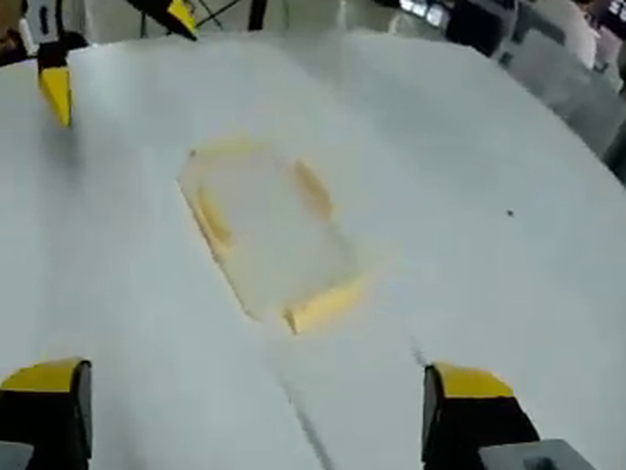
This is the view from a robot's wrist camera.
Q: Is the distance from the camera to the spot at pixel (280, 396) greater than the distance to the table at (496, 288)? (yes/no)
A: No
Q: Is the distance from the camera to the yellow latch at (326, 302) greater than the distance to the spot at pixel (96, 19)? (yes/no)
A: No
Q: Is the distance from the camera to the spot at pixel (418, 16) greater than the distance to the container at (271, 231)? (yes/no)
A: Yes
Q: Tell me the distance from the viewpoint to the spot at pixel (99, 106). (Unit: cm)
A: 35.4
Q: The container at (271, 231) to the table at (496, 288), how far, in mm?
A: 238
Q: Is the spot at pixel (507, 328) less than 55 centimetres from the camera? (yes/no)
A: Yes
